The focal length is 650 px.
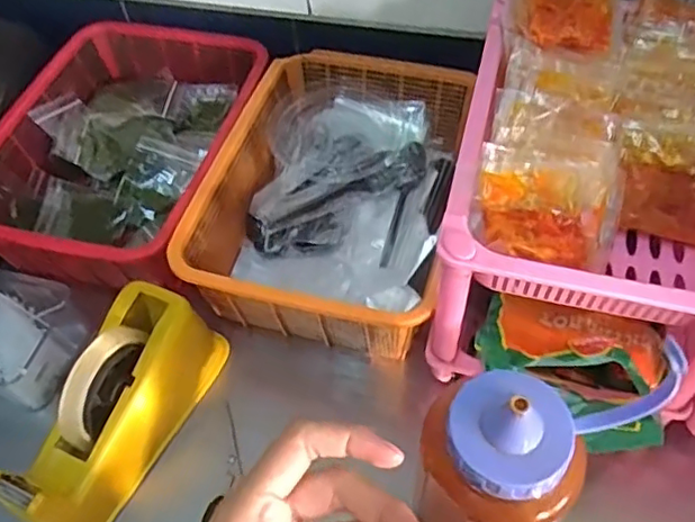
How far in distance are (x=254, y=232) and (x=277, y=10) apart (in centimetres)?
23.6

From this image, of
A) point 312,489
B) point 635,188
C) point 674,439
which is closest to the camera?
point 312,489

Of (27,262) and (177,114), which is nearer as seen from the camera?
(27,262)

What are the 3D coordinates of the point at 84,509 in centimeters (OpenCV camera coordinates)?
(-19.2, 18.2, 47.6)

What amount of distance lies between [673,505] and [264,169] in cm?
48.1

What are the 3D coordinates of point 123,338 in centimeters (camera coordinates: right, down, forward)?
(-16.7, 5.7, 48.3)

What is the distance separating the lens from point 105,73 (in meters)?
0.748

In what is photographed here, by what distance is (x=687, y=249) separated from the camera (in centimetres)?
46.6

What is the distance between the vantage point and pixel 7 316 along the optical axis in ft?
2.005

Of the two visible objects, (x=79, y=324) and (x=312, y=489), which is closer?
(x=312, y=489)

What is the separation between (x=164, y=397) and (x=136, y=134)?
12.38 inches

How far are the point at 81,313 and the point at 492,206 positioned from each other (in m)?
0.368

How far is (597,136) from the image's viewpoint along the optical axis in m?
0.463

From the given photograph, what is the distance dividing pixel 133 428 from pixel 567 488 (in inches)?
12.67

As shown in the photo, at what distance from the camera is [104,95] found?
75.6 cm

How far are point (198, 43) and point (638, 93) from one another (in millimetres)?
443

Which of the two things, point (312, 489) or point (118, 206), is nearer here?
point (312, 489)

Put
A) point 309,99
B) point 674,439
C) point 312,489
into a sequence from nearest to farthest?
point 312,489
point 674,439
point 309,99

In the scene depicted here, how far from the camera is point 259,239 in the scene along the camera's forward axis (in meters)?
0.601

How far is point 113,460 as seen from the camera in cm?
48.4

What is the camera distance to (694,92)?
1.617 ft

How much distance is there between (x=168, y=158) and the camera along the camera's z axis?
0.682 meters

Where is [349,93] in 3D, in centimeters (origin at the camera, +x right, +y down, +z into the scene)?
(0.2, -17.4, 67.6)
